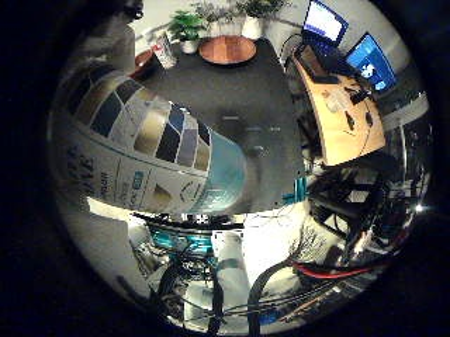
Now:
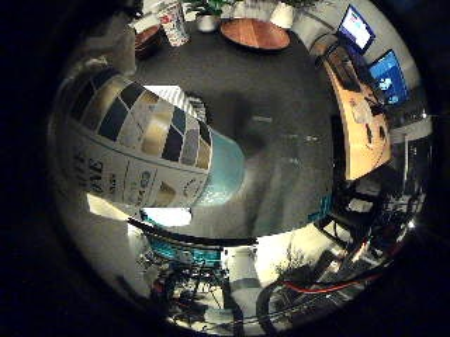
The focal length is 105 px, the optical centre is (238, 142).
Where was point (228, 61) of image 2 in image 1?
[208, 78]
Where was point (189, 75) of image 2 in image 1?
[178, 92]
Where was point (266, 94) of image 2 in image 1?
[237, 100]
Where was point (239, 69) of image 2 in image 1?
[216, 83]
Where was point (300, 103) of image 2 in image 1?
[267, 103]
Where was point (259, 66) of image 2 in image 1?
[232, 78]
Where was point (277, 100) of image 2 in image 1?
[246, 103]
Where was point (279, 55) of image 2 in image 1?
[250, 65]
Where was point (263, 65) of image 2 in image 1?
[236, 77]
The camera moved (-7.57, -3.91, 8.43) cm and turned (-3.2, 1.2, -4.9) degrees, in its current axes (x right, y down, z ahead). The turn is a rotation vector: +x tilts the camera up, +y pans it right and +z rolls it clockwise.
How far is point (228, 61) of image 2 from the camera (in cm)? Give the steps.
In image 1: (208, 78)
Lens distortion: too large to triangulate
Depth by eye ≈ 27.7 cm
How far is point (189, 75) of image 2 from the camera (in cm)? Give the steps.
In image 1: (178, 92)
Lens distortion: too large to triangulate
Depth by eye ≈ 26.0 cm
